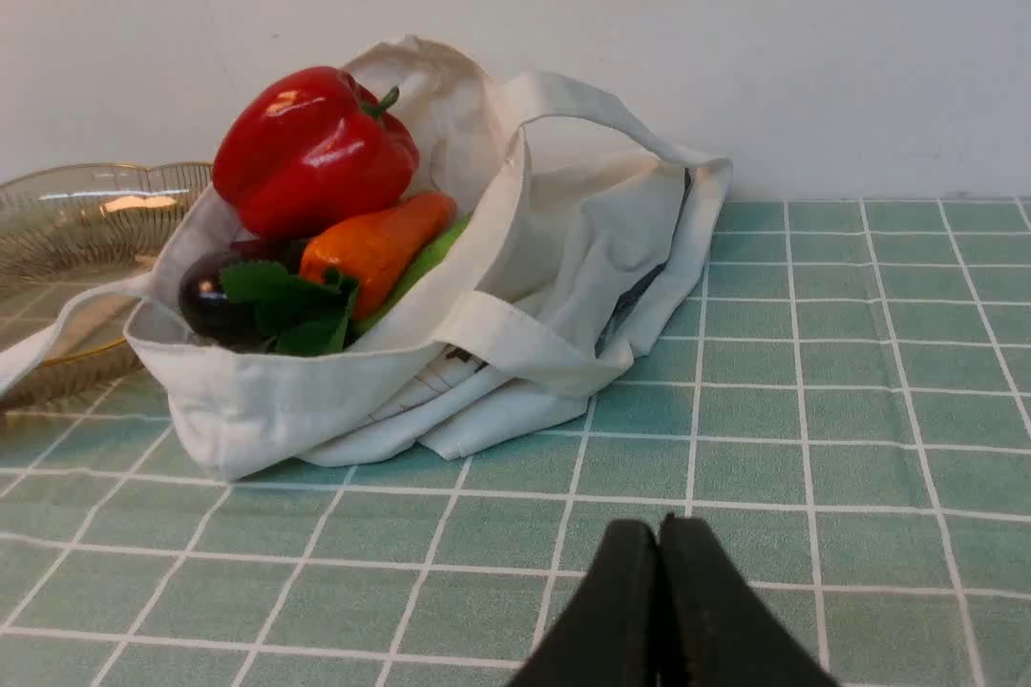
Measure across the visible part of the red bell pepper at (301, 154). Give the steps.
Physical size ~ 9.8 cm
Edges: (214, 187), (396, 119)
Apparent size = sqrt((396 - 214)**2 + (187 - 119)**2) = 194 px
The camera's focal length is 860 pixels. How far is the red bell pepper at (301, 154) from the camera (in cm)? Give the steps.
Depth = focal length * physical size / apparent size = 860 * 9.8 / 194 = 43.4 cm
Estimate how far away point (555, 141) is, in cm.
55.6
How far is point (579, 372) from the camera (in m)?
0.359
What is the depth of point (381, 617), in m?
0.305
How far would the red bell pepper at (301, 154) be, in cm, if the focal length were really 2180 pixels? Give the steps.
Depth = focal length * physical size / apparent size = 2180 * 9.8 / 194 = 110.1 cm
